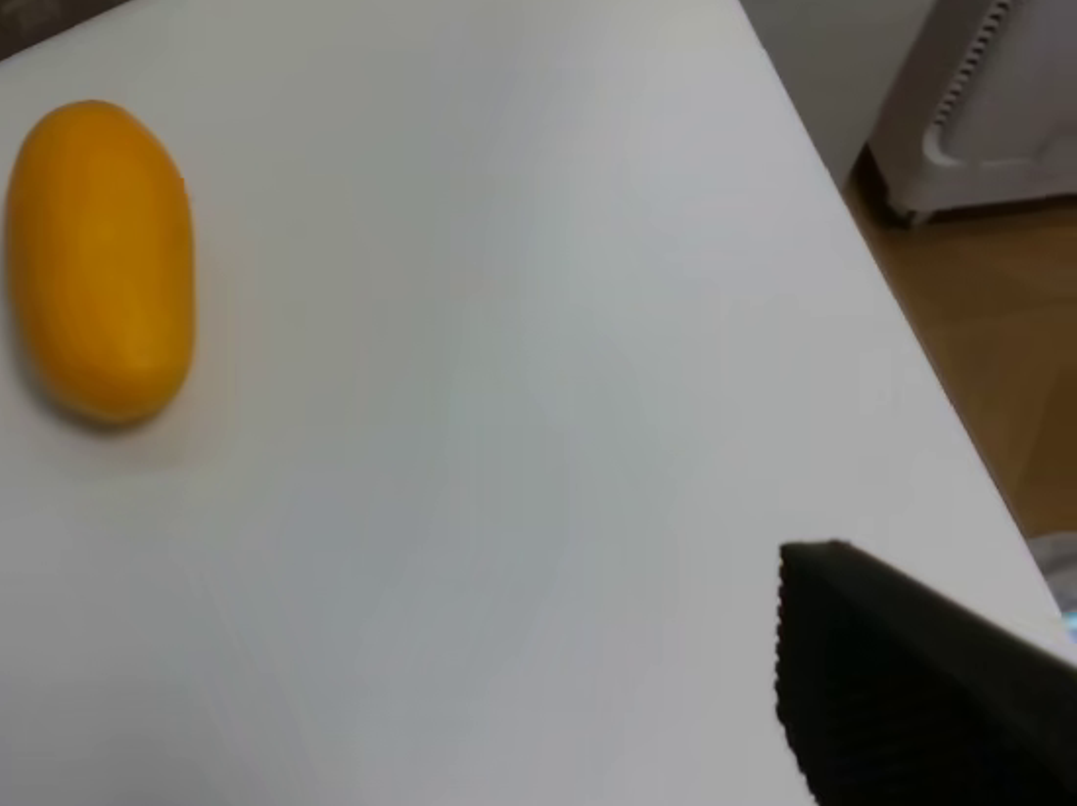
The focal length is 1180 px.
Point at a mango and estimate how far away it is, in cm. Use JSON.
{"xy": [100, 225], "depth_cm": 37.7}
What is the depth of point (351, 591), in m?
0.35
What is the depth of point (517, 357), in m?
0.40
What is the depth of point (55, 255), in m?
0.37
